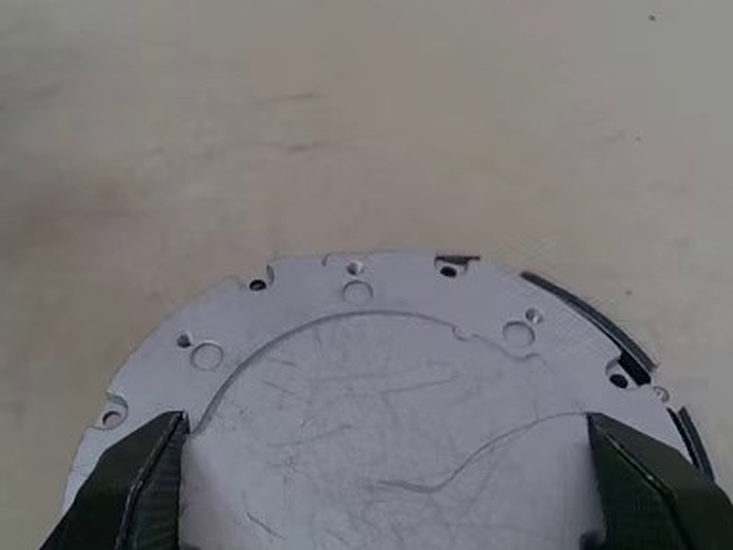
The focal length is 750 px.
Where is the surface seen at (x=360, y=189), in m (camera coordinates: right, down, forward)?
(-0.002, -0.019, 0.169)

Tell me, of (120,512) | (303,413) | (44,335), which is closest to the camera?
(120,512)

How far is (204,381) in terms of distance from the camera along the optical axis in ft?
0.355

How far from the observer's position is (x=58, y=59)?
19.5 centimetres

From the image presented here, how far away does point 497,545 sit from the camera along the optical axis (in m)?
0.094

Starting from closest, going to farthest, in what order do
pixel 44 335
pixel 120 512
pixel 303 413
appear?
pixel 120 512
pixel 303 413
pixel 44 335

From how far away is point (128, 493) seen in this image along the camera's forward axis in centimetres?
7.9

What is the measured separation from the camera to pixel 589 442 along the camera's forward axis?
10.3 cm

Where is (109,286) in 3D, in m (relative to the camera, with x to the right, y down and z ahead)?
(-0.054, 0.002, 0.153)

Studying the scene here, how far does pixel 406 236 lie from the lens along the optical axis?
161 mm

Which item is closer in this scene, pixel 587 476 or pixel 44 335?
pixel 587 476

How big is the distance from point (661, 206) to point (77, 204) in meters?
0.126

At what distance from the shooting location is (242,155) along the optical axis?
6.93 inches

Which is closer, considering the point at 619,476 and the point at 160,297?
the point at 619,476

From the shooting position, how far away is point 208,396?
0.348 feet

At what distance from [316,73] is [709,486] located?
0.140 meters

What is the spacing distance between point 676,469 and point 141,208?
0.400 ft

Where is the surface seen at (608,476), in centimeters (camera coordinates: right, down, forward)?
(3.0, 2.6, 9.6)

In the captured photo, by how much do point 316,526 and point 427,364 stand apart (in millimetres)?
29

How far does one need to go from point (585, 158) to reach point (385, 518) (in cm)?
10.5

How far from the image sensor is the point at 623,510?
91 mm

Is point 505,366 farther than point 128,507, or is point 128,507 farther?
point 505,366

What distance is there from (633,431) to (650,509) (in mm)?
17
